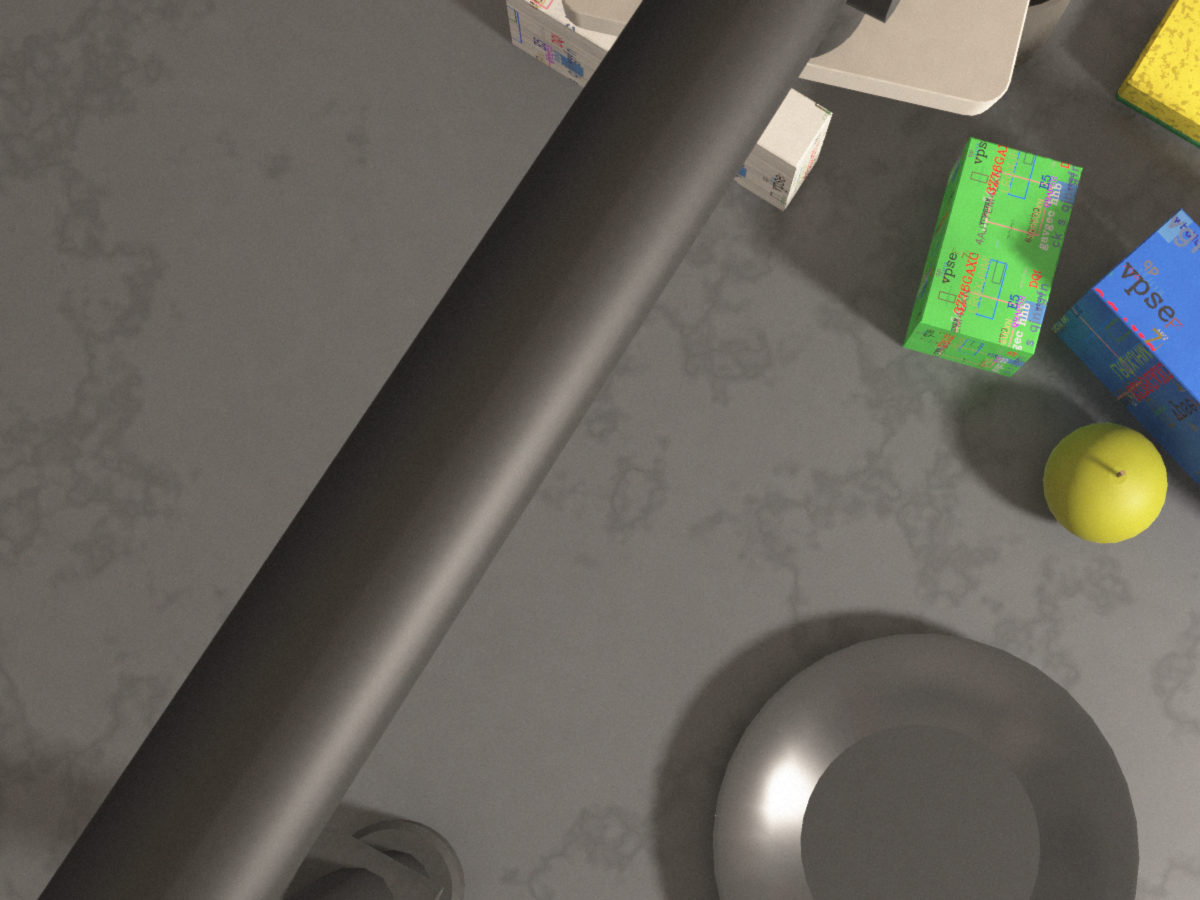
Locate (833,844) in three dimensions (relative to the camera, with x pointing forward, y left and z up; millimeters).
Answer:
(1068, -121, -205)

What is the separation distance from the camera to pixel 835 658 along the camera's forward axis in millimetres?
1063

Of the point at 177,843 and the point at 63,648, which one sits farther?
the point at 63,648

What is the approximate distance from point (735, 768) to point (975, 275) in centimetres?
28.1

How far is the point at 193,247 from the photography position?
1.124 metres

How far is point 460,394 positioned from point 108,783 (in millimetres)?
718

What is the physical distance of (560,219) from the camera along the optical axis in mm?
440

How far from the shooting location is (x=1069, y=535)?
1095 millimetres

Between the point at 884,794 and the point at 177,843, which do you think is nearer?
the point at 177,843

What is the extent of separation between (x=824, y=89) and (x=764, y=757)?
36.7 centimetres

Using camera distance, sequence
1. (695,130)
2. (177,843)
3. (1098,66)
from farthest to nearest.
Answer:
(1098,66), (695,130), (177,843)

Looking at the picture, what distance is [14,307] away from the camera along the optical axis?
1.120 m

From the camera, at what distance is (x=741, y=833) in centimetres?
105.6

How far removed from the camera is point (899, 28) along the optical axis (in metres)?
0.636

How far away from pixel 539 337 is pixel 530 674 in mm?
671

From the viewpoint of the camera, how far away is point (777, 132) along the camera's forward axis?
3.421 ft

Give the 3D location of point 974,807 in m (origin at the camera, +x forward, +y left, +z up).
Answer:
(1.070, -0.195, -0.186)
